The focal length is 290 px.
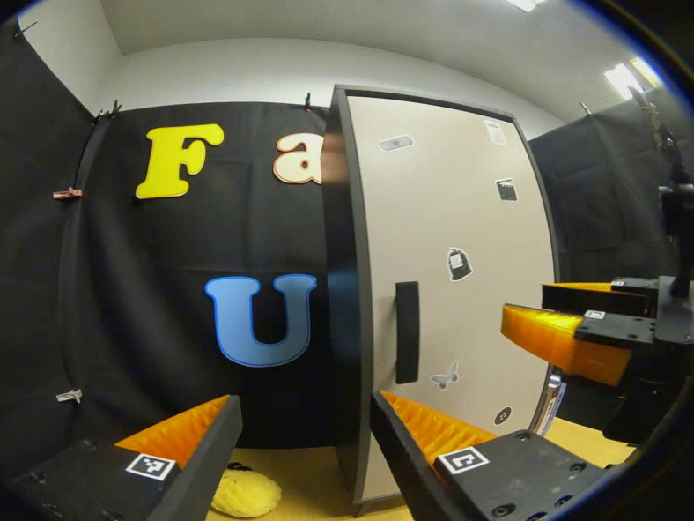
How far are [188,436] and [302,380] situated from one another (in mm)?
755

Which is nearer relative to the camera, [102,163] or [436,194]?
[436,194]

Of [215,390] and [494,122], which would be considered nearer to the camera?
[494,122]

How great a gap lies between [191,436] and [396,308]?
0.280 meters

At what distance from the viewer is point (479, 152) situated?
0.415 meters

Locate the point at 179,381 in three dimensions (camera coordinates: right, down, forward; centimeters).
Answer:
(-47.3, 40.7, 64.5)

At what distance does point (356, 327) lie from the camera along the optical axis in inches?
14.98

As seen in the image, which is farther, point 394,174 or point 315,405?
point 315,405

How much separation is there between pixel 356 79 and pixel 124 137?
1089 millimetres

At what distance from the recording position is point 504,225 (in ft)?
1.315

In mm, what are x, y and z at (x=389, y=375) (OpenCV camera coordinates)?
(62, 173, 347)

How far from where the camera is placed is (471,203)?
1.298 ft

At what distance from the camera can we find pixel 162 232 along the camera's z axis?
2.302 feet

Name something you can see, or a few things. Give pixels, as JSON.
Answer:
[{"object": "yellow round coaster", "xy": [246, 494]}]

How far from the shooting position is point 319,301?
814mm

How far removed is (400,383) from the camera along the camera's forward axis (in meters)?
0.319

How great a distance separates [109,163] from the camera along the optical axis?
661 mm

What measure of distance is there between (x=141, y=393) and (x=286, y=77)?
1.522 meters
